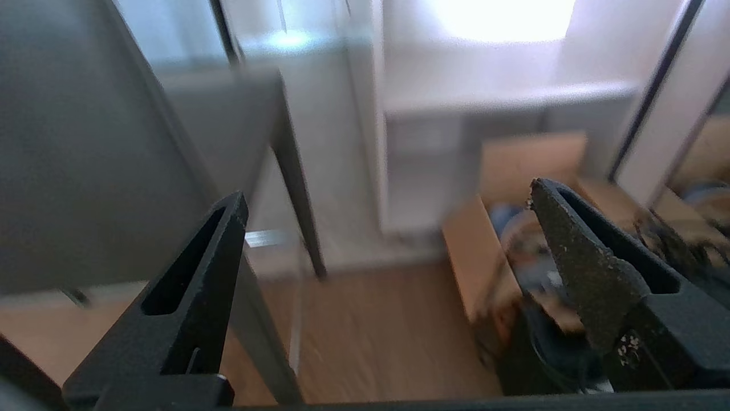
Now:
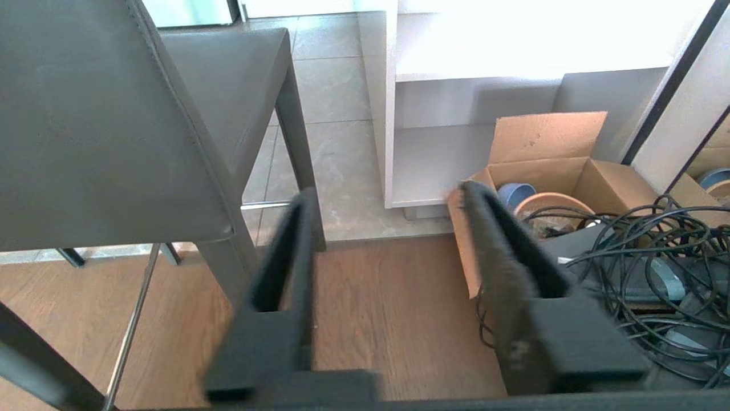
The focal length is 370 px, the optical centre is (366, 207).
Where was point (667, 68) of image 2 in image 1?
[639, 92]
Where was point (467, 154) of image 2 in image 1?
[459, 177]
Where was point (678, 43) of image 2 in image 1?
[647, 69]
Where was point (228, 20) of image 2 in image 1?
[222, 55]
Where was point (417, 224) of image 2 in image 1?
[412, 247]
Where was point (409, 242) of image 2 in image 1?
[406, 265]
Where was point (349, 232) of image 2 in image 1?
[347, 257]
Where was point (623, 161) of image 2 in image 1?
[608, 179]
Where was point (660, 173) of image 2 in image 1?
[643, 189]
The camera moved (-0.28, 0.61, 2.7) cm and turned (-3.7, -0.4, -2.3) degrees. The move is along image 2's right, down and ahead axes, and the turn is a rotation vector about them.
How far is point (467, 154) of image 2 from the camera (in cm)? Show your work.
Same point in image 1: (459, 177)
Lens distortion: small
Without the rotation = (459, 177) rotated by (3.7, 0.4, 2.3) degrees = (464, 157)
Shift in x = 464 - 467 = -3 px, too small to triangulate
Estimated depth ~ 105.1 cm
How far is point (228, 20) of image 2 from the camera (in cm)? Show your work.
Same point in image 1: (222, 55)
Lens distortion: small
Without the rotation = (222, 55) rotated by (3.7, 0.4, 2.3) degrees = (228, 21)
Shift in y = 21 - 20 = 1 px, too small to triangulate
Estimated depth ~ 219.2 cm
